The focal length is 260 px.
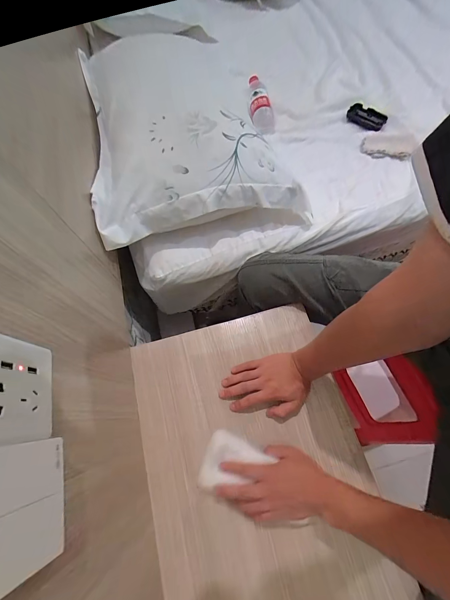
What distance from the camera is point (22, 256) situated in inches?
11.20

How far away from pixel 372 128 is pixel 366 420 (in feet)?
2.77

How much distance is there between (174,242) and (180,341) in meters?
0.23

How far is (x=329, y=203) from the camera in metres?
0.71

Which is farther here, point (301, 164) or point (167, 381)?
point (301, 164)

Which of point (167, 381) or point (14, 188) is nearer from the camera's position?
point (14, 188)

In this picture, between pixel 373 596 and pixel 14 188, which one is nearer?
pixel 14 188

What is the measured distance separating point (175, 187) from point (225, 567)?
2.148ft

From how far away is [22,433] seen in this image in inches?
8.43

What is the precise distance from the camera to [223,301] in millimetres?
803

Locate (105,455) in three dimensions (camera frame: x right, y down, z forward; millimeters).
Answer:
(-157, 205, 346)

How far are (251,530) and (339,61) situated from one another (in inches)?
52.63

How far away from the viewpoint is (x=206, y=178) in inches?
20.95

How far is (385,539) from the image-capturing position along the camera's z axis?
0.32 meters

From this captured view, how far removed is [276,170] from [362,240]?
0.963ft

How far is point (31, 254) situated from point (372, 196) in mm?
721

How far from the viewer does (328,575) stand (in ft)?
1.31

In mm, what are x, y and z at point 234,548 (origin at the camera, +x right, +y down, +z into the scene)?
(15, 400, 423)

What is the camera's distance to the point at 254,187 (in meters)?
0.55

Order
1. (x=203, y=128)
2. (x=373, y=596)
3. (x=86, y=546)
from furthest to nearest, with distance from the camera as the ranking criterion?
(x=203, y=128) → (x=373, y=596) → (x=86, y=546)

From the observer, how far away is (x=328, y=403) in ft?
1.70

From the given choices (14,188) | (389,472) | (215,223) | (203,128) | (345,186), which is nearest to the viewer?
(14,188)

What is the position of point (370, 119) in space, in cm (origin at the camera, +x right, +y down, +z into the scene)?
(43.1, -53.3, 77.6)
